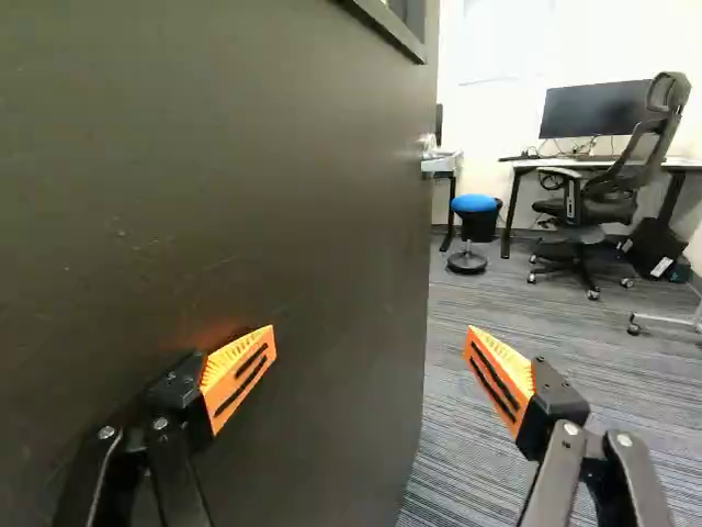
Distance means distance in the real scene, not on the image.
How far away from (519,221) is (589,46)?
4.582ft

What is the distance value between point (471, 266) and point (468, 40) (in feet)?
6.298

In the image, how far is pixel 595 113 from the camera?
6.203 feet

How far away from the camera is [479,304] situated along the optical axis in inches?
68.51

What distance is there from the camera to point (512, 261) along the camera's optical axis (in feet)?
7.434

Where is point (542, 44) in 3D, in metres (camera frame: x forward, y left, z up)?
(2.007, -1.426, 1.826)

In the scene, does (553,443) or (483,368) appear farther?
(483,368)

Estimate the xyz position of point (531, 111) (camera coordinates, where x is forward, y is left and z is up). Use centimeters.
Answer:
(221.1, -145.3, 140.8)

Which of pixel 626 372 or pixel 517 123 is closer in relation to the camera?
pixel 626 372

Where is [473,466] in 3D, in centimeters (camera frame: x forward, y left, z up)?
(90.2, -39.0, -66.1)

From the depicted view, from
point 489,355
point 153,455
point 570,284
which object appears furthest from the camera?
point 570,284

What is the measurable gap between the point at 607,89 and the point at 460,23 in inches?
49.72

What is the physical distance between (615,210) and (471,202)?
824 mm

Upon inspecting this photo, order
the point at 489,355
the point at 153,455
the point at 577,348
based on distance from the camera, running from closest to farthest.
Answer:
the point at 153,455
the point at 489,355
the point at 577,348

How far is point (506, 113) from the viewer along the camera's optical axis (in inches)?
90.09

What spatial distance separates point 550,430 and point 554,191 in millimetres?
2924

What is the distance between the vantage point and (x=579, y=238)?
5.804 ft

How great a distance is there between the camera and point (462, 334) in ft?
4.909

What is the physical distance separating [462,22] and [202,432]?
312.5cm

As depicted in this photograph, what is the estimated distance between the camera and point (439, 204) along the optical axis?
2.933 meters

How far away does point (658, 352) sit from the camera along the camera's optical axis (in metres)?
1.245

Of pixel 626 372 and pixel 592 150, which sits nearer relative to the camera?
pixel 626 372

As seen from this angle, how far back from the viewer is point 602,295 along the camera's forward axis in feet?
5.614
